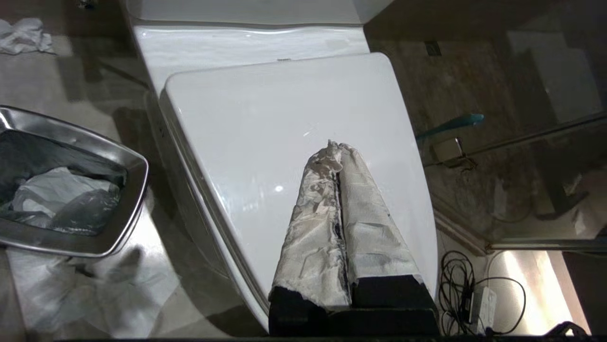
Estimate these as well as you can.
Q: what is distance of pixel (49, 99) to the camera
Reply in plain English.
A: Estimated at 0.762 meters.
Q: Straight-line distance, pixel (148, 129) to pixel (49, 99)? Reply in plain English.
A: Approximately 0.230 meters.
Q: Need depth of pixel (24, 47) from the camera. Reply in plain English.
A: 0.751 meters.
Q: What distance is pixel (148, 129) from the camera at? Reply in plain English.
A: Roughly 0.846 meters.
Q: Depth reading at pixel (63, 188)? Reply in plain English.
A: Estimated at 0.548 meters.
